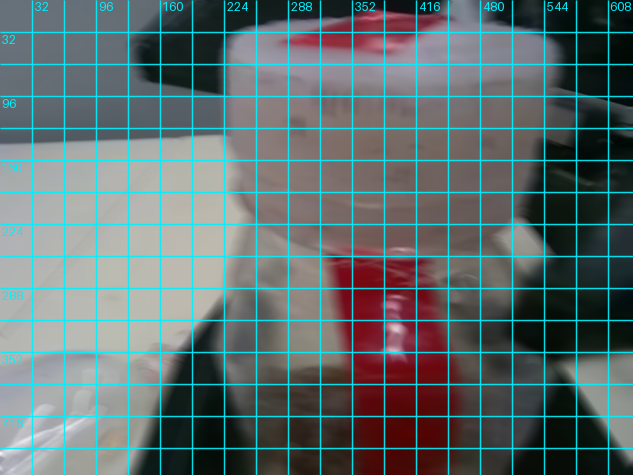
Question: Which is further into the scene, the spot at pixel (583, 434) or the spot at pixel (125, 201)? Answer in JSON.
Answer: {"estimate": "spot at pixel (125, 201)"}

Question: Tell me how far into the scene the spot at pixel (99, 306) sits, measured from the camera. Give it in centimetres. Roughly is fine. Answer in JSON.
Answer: {"estimate_cm": 28}

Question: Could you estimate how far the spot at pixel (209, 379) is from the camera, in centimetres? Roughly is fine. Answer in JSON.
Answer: {"estimate_cm": 6}

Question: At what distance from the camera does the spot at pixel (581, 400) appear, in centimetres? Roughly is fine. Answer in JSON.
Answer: {"estimate_cm": 7}

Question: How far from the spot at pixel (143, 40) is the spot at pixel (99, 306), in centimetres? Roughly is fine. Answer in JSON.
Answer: {"estimate_cm": 27}

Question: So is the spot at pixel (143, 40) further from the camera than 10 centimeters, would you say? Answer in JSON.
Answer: {"estimate": false}

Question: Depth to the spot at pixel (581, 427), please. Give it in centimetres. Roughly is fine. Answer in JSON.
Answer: {"estimate_cm": 6}

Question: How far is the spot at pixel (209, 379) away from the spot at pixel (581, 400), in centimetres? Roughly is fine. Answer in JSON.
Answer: {"estimate_cm": 6}

